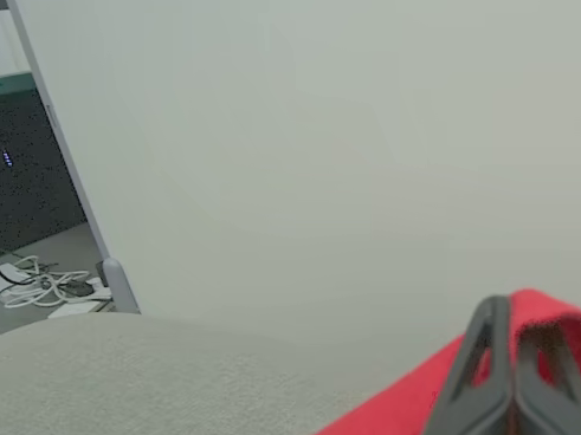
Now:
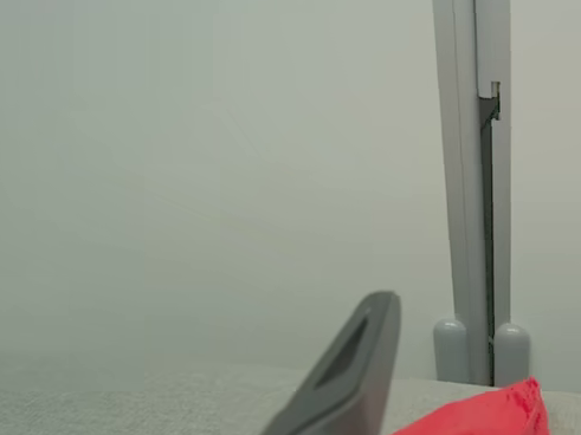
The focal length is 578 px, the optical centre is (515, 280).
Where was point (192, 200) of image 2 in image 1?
[437, 214]
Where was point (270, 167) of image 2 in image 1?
[515, 185]
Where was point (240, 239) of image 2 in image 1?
[477, 253]
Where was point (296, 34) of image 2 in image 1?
[557, 57]
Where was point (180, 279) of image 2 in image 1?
[416, 287]
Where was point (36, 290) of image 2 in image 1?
[289, 289]
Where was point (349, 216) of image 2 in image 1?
out of view
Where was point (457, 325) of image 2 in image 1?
out of view
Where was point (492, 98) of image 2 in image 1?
out of view
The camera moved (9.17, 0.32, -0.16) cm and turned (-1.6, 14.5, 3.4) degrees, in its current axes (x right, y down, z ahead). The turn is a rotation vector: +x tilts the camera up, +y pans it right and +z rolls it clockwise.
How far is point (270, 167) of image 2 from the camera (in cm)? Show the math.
Match in image 1: (515, 185)
Lens distortion: small
Corrected for the turn = (515, 185) rotated by (1.6, -14.5, -3.4) degrees = (359, 169)
Parallax in x = 359 - 270 = 89 px
Pixels from centre = 359 - 515 = -156 px
Depth = (focal length * move right - pixels from centre * move ahead) / parallax = (578 * 9.17 - (-156) * (-0.16)) / 89 = (5300.26 - 24.96) / 89 = 5275.3 / 89 = 59.3 cm
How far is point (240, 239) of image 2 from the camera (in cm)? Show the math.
Match in image 1: (477, 253)
Lens distortion: small
Corrected for the turn = (477, 253) rotated by (1.6, -14.5, -3.4) degrees = (322, 242)
Parallax in x = 322 - 240 = 82 px
Pixels from centre = 322 - 515 = -193 px
Depth = (focal length * move right - pixels from centre * move ahead) / parallax = (578 * 9.17 - (-193) * (-0.16)) / 82 = (5300.26 - 30.88) / 82 = 5269.38 / 82 = 64.3 cm
